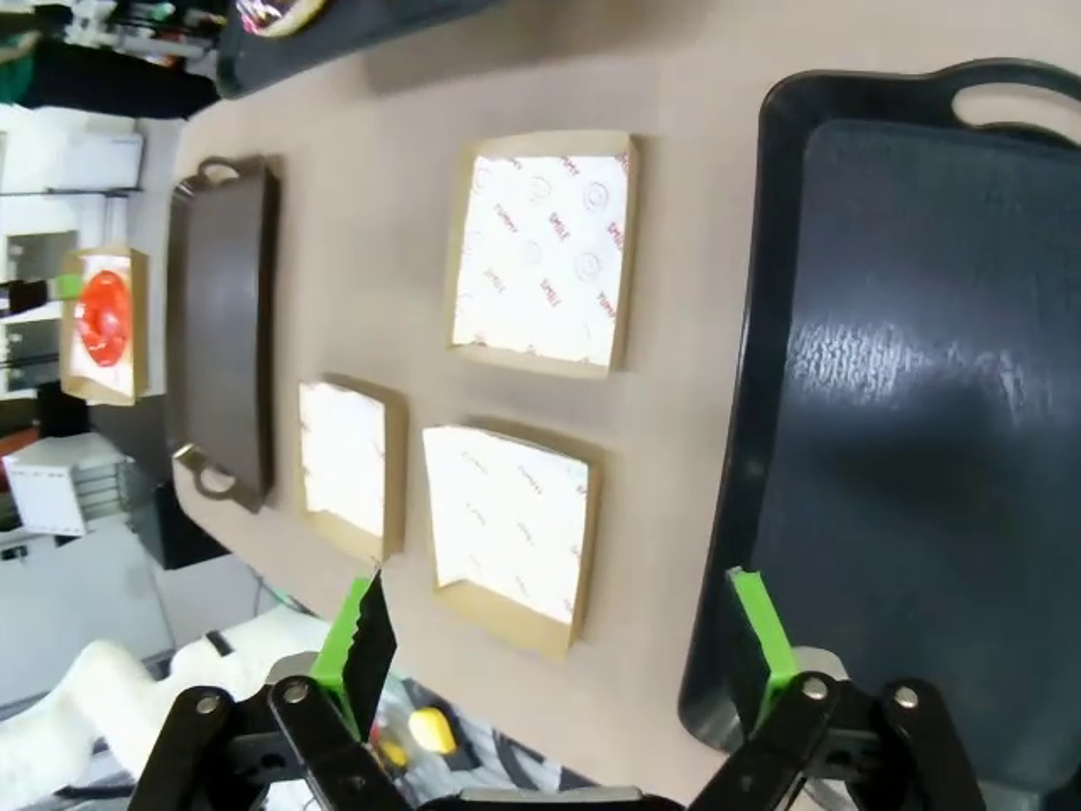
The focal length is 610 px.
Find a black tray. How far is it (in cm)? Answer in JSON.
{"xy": [902, 502], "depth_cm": 28.0}
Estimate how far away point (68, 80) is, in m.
1.553
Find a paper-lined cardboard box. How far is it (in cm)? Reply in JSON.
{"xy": [516, 489], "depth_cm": 42.6}
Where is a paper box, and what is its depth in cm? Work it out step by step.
Pixel: (543, 220)
Endpoints: (531, 369), (550, 132)
Size in the image = √((550 − 531)² + (369 − 132)²) = 238 px
Real size ≈ 15.7 cm
Distance from the camera = focal length × real size ÷ size in the image = 610 × 15.7 ÷ 238 = 40.2 cm
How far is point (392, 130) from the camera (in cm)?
46.0
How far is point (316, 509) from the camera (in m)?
0.567
